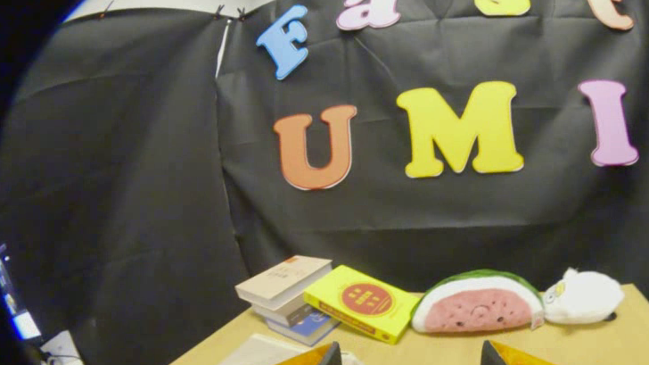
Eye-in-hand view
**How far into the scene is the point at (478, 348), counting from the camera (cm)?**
around 42.2 cm

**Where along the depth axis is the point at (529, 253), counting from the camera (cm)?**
around 68.0 cm

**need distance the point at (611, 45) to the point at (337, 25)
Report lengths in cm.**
around 101.9 cm

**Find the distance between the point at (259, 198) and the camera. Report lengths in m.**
around 1.183 m

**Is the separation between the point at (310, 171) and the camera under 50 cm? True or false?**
false

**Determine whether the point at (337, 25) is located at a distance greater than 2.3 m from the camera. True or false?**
false

